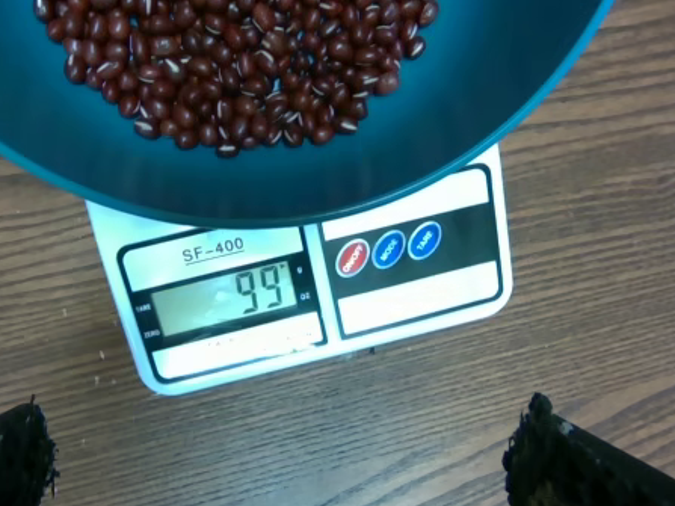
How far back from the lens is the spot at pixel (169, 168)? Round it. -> 13 cm.
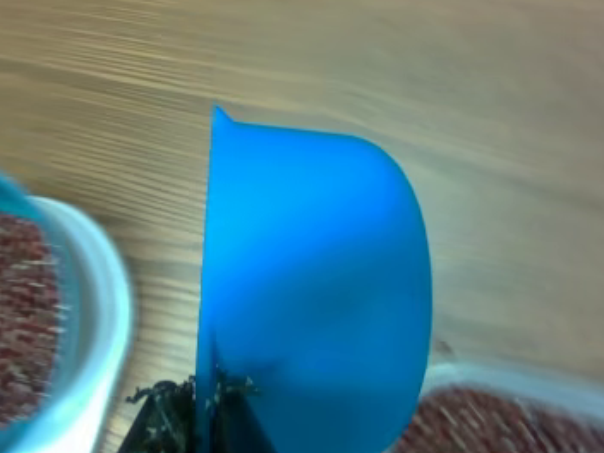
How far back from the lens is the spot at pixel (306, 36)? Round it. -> 38 cm.
